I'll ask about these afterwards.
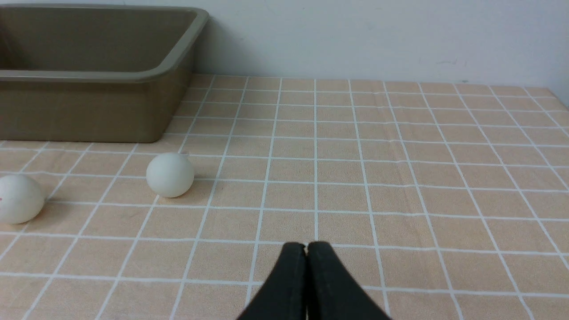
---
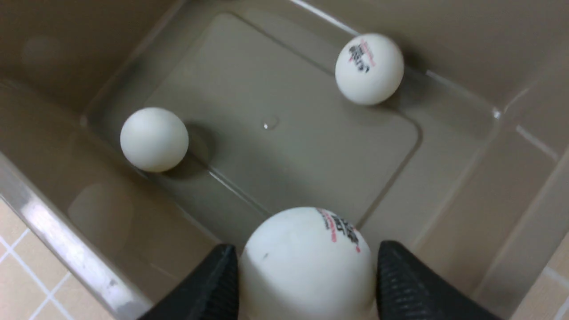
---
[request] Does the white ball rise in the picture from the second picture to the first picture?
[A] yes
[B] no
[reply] B
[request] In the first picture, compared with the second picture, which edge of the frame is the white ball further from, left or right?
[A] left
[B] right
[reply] B
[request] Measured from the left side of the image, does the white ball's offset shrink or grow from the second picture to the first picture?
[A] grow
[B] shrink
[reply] B
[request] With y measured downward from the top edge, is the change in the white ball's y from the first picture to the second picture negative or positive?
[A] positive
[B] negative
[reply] B
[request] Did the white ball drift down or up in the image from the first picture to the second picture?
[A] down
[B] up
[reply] B
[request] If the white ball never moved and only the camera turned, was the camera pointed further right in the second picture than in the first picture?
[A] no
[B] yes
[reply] A
